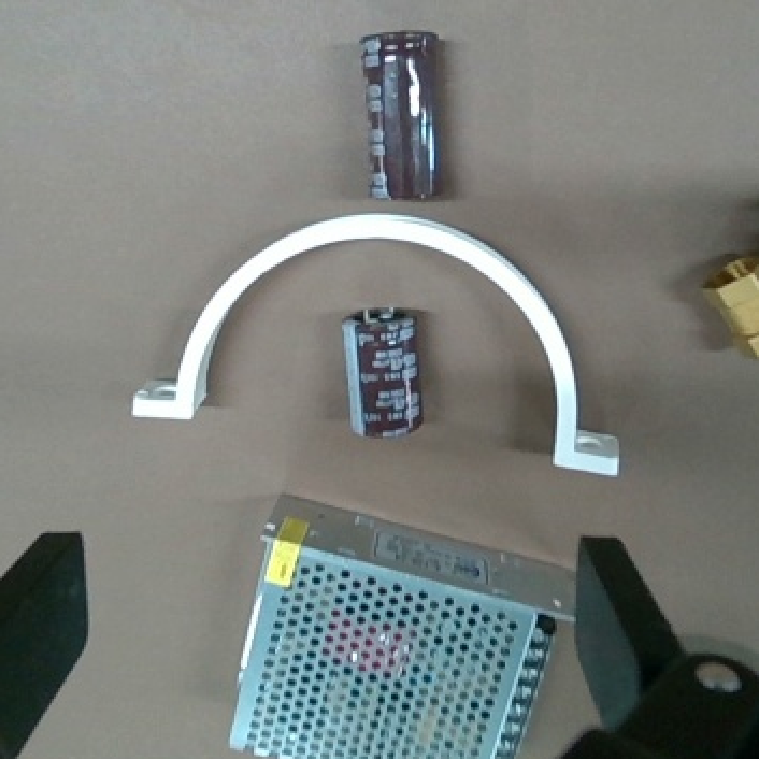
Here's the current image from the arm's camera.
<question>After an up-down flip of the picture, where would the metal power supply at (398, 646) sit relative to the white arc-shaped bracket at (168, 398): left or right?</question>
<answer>right</answer>
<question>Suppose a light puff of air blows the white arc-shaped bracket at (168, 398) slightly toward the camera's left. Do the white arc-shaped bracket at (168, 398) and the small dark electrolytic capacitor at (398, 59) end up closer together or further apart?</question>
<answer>further apart</answer>
